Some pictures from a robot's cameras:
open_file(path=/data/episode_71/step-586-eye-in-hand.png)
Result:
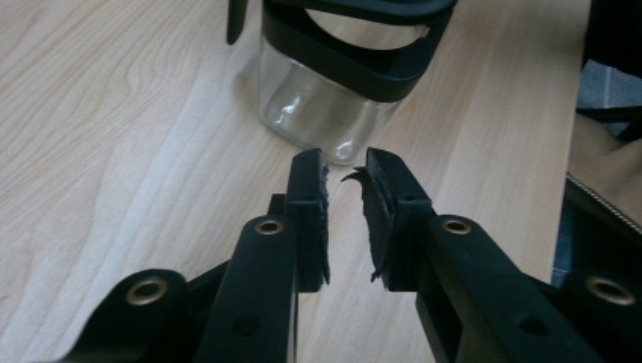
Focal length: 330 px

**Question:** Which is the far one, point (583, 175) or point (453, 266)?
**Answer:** point (583, 175)

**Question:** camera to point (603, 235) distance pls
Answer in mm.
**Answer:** roughly 247 millimeters

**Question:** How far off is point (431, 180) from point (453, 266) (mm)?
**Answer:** roughly 156 millimeters

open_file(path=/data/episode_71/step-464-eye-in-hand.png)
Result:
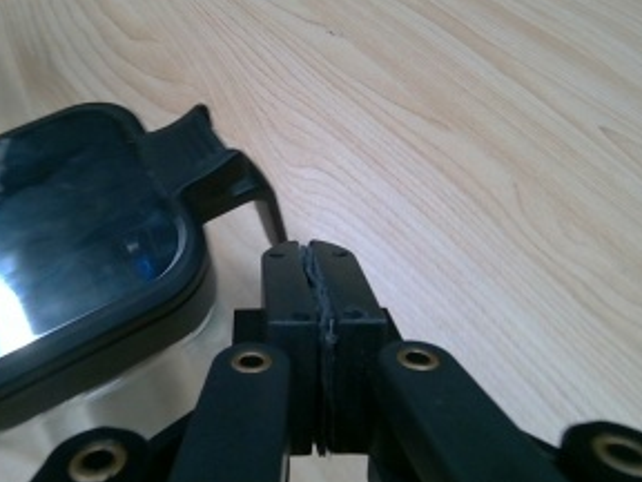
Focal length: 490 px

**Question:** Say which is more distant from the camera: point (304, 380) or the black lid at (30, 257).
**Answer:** the black lid at (30, 257)

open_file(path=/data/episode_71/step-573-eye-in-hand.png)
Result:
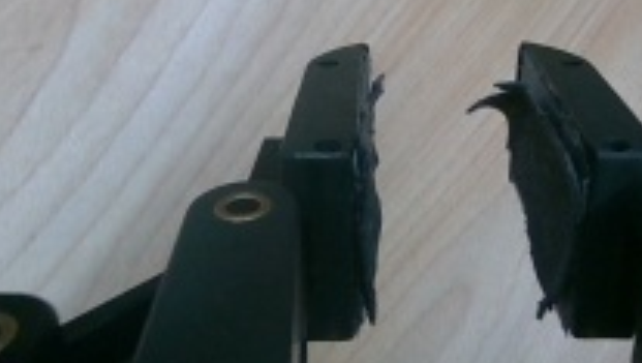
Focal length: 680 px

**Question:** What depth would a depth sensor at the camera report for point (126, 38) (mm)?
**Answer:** roughly 178 millimeters

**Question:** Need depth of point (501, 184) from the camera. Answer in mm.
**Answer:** roughly 173 millimeters

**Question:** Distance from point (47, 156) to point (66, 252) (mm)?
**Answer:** roughly 24 millimeters

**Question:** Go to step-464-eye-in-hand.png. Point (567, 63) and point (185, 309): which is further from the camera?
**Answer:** point (567, 63)

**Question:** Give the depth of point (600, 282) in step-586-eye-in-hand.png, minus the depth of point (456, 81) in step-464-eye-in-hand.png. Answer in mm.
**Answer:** -220 millimeters

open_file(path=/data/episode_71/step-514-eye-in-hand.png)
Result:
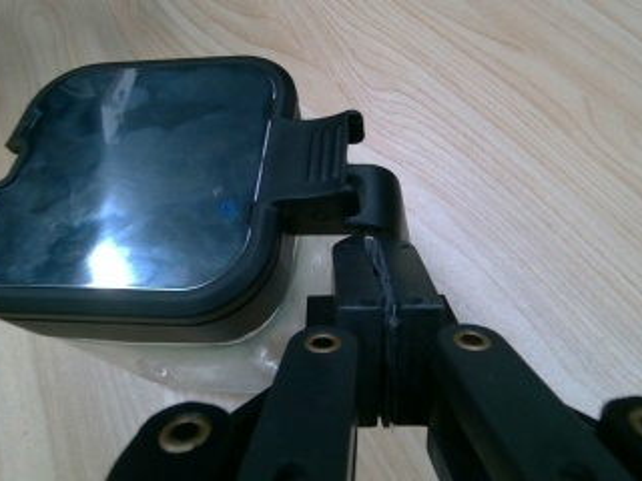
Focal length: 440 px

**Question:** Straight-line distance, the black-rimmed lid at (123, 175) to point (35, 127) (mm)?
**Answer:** roughly 34 millimeters

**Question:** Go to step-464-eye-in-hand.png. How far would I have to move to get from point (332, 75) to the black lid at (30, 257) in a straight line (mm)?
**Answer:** roughly 216 millimeters

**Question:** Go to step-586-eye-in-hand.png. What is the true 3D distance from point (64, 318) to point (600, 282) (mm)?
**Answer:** roughly 191 millimeters

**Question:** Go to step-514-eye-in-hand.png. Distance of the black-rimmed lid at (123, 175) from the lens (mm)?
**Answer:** roughly 109 millimeters

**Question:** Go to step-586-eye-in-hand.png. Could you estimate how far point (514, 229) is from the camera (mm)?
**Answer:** roughly 209 millimeters

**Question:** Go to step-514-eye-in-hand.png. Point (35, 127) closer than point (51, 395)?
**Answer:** yes

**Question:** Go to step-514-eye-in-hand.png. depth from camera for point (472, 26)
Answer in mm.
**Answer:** roughly 244 millimeters

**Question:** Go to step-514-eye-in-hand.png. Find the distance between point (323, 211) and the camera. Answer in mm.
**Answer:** roughly 92 millimeters

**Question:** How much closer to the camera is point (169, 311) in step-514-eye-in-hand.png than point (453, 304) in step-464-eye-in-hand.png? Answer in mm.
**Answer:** 105 millimeters

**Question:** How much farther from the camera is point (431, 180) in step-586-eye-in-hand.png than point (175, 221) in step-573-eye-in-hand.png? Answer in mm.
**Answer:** 44 millimeters

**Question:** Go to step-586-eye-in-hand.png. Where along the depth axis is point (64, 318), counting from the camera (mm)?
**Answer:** roughly 145 millimeters

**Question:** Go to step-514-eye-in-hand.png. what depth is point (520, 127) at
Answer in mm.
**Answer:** roughly 206 millimeters

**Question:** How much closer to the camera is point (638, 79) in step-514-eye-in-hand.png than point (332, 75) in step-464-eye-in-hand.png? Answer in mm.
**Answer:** 69 millimeters

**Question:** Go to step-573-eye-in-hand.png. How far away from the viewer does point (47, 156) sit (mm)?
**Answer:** roughly 170 millimeters

